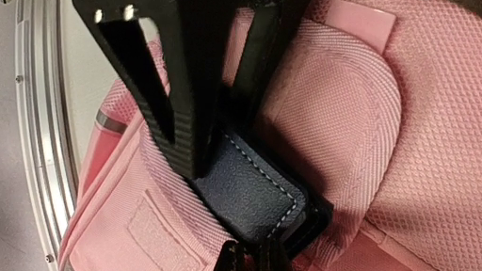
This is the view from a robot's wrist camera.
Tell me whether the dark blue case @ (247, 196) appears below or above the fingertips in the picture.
above
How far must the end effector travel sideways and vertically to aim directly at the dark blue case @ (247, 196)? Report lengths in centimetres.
0.6 cm left, then 0.8 cm up
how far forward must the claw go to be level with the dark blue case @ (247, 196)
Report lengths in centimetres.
~1.8 cm
